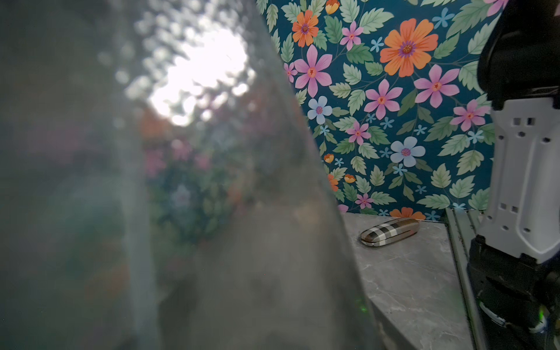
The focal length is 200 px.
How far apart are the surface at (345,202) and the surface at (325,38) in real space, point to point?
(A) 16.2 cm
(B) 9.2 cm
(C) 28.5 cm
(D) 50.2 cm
(D)
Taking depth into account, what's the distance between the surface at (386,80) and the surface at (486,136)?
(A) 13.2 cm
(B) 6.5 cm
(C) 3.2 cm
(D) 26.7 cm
(D)
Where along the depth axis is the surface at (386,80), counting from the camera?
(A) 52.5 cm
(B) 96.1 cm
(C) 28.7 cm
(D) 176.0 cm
(A)
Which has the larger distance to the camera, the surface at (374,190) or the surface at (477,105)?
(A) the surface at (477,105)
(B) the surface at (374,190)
(B)
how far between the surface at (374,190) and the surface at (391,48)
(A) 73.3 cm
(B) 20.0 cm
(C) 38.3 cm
(C)
